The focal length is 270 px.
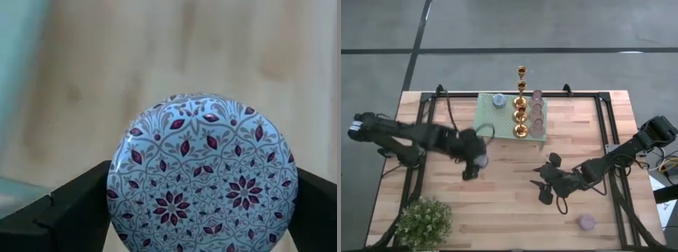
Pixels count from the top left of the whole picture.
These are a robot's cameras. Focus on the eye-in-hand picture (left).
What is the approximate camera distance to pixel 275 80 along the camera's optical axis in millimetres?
319

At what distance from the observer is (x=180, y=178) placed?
0.081 m

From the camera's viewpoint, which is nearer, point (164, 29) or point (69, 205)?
point (69, 205)

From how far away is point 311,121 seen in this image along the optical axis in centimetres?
31.2

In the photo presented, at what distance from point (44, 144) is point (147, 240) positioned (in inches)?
10.10

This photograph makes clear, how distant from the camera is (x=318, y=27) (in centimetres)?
32.9

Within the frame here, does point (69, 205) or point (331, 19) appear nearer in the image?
point (69, 205)

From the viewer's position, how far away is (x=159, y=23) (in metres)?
0.328

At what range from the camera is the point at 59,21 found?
32.7 cm

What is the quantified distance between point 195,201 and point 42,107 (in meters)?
0.278

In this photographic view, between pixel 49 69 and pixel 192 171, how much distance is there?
290mm

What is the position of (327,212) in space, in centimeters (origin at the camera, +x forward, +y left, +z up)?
(7.4, -4.4, -2.4)

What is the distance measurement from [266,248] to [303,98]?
0.892ft

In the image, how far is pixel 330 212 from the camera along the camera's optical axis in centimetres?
7.3

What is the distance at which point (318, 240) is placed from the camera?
79 millimetres

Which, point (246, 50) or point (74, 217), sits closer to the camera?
point (74, 217)

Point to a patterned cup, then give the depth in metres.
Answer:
(204, 180), 0.082 metres

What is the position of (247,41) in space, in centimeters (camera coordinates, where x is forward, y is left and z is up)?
(32.6, -9.5, 10.3)
